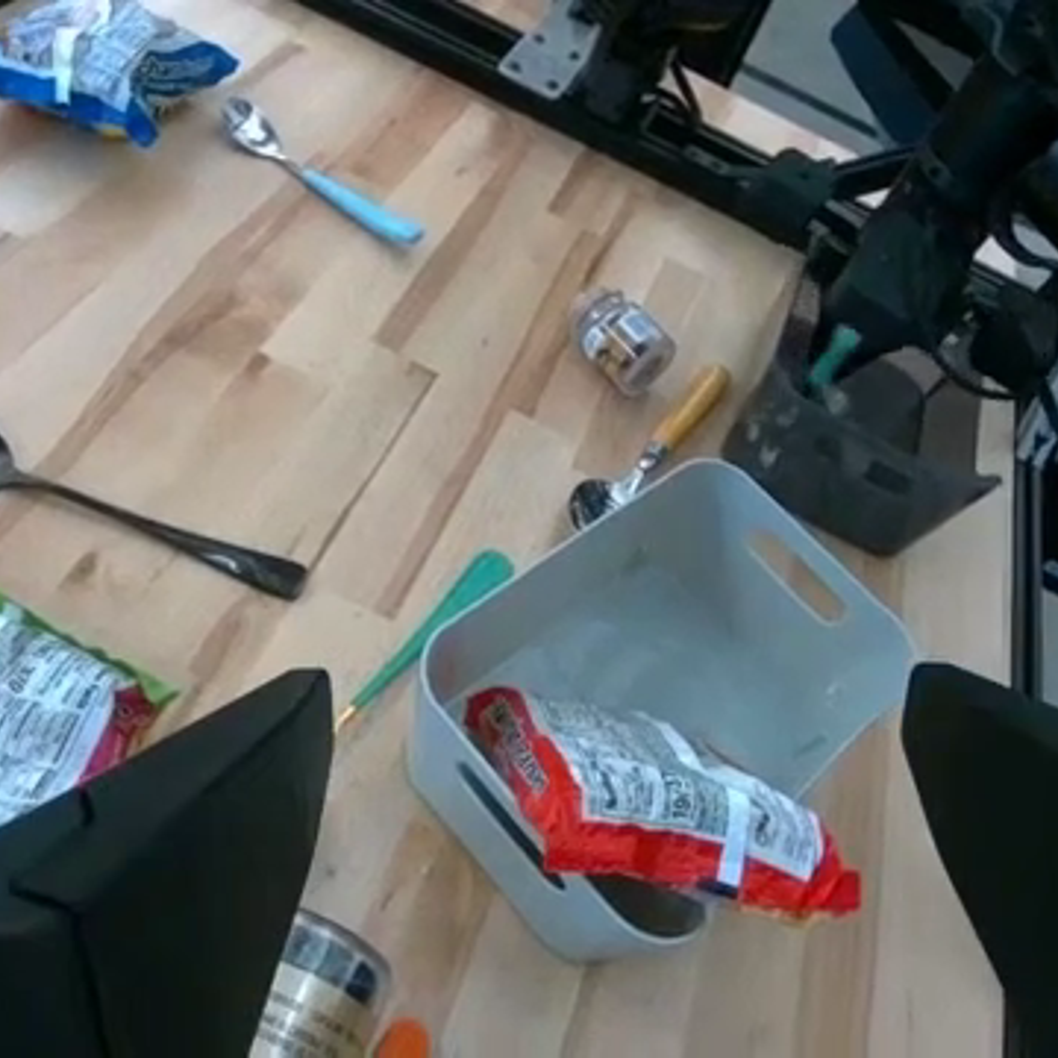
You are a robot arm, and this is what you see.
The object referred to as the red ramen packet at (648,812) is roughly 11.4cm long.
In camera coordinates, the pale grey bin has a depth of 47.2cm.
Of the red ramen packet at (648,812) and the dark holder, the one farther from the camera is the dark holder.
A string stretched from the red ramen packet at (648,812) to the pale grey bin at (653,621) would measure 17.7cm.
